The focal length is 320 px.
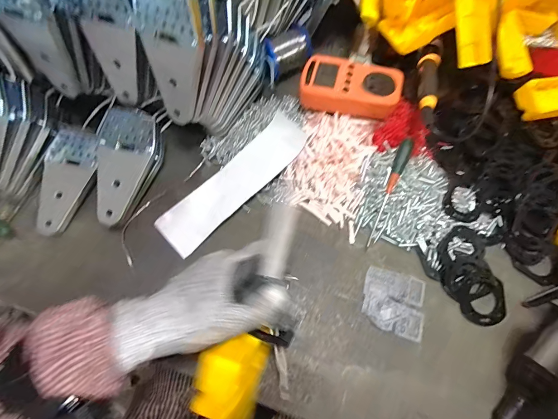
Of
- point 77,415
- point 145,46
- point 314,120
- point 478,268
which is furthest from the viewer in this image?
point 314,120

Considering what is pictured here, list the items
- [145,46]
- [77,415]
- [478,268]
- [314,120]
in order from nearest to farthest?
[77,415] < [145,46] < [478,268] < [314,120]

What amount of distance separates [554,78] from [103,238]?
598 mm

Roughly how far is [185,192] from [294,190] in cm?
14.3

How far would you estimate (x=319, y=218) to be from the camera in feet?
1.33

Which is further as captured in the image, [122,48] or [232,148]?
[232,148]

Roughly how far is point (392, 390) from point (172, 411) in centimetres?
32.7

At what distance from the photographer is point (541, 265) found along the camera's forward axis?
372mm

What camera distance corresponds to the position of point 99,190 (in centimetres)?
39.7

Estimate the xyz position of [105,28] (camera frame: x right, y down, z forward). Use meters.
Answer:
(-0.177, -0.184, 0.330)

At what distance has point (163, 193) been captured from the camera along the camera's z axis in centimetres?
42.1

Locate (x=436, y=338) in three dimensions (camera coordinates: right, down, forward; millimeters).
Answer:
(175, 143, 349)

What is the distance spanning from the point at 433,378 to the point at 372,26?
17.04 inches

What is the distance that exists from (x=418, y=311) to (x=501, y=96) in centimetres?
29.4

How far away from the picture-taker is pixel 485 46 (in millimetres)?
367

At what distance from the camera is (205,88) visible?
36.4cm

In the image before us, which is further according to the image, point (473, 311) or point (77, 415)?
point (473, 311)

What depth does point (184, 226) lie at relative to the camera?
0.39 meters

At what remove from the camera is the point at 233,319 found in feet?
0.84

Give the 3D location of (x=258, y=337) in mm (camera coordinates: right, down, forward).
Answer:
(-18, 113, 282)

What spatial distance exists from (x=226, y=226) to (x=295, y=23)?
1.128 feet

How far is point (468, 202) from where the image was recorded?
39.0 centimetres

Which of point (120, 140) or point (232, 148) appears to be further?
point (232, 148)
